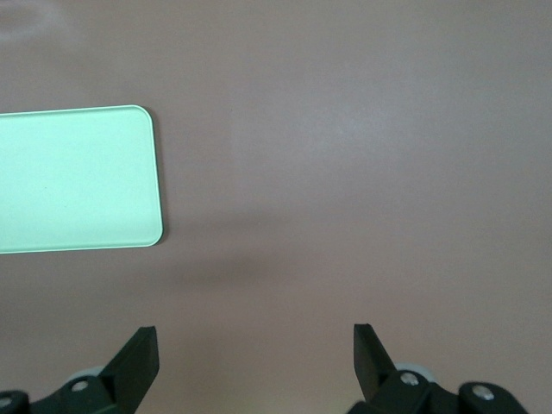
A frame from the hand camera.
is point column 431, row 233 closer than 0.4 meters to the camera Nope
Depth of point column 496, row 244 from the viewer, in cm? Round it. ~62 centimeters
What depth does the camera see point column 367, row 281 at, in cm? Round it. ~64 centimeters
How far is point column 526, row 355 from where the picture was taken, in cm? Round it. ~64 centimeters
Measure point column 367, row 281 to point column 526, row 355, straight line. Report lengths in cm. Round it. ~34 centimeters
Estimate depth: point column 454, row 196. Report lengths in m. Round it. ~0.61 meters
